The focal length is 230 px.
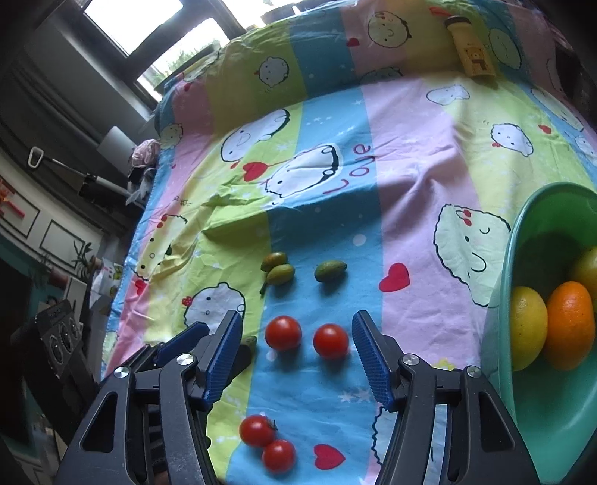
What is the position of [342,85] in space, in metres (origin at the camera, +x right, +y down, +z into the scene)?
(0.095, -0.350, 0.375)

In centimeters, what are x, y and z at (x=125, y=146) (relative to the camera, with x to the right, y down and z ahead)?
(-84.6, -54.2, 81.1)

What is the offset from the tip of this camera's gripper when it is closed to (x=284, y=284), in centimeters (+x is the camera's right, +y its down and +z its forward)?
(-1.3, -0.7, 10.2)

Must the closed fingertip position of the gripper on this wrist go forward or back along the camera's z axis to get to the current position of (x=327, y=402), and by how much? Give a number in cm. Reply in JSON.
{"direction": "forward", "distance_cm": 2.7}

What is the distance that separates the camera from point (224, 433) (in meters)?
0.167

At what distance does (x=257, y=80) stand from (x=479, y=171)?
0.485 meters

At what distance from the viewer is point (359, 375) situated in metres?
0.155

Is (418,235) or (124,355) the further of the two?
(124,355)

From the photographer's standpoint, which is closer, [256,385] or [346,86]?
[256,385]

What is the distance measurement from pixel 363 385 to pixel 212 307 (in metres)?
0.178

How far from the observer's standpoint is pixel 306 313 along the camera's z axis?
0.672ft

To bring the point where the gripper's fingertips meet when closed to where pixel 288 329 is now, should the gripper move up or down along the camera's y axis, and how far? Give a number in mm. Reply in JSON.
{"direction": "down", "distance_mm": 24}

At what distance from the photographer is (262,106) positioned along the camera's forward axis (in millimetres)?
448

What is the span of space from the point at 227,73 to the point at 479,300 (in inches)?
24.62

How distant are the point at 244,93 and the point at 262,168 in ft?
0.916

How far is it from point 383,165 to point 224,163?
0.309 meters

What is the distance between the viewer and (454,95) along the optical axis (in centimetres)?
22.6

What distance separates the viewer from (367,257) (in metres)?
0.199

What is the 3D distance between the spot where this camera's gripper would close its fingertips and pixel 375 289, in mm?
81

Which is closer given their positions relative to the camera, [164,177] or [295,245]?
[295,245]

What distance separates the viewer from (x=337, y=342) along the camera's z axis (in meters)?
0.162

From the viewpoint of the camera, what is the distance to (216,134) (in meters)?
0.484

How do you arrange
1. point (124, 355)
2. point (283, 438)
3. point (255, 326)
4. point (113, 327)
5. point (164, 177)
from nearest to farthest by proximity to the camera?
point (283, 438), point (255, 326), point (124, 355), point (113, 327), point (164, 177)

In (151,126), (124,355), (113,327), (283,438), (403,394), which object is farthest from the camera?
(151,126)

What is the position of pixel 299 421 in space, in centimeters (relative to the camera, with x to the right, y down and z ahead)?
(0.2, 13.9, 15.6)

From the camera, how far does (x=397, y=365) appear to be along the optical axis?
0.072 metres

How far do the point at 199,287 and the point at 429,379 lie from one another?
24.7 centimetres
